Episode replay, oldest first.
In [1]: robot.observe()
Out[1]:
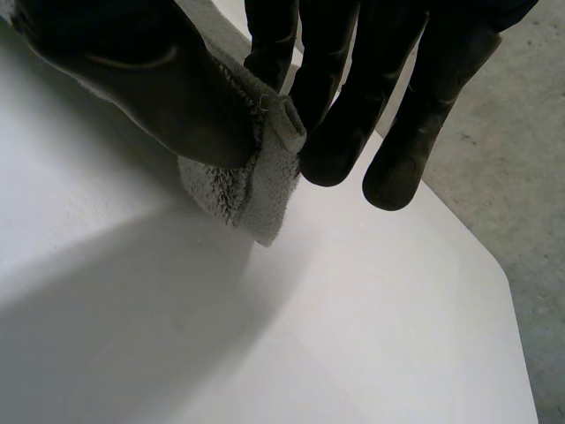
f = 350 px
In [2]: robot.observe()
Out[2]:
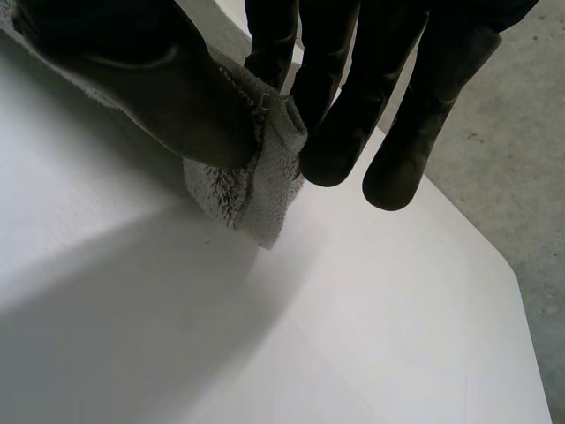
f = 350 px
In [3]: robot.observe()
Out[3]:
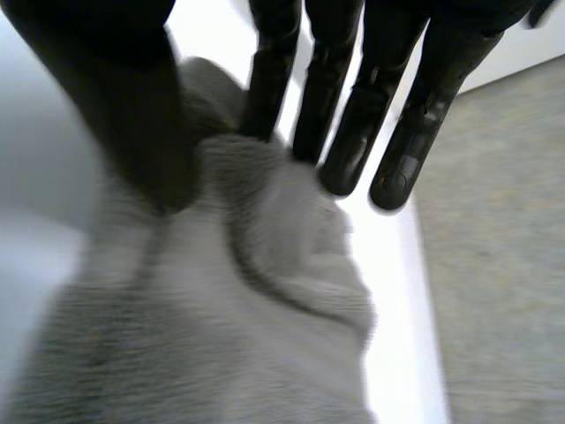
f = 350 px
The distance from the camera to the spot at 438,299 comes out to 23.5 inches.
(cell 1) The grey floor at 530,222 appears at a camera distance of 24.2 inches.
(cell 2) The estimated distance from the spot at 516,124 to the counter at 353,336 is 21.2 inches.
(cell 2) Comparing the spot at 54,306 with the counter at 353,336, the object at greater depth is the counter at 353,336.
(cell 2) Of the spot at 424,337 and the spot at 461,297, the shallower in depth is the spot at 424,337.
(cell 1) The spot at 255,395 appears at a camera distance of 6.7 inches.
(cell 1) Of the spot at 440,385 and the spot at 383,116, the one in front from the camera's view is the spot at 440,385.
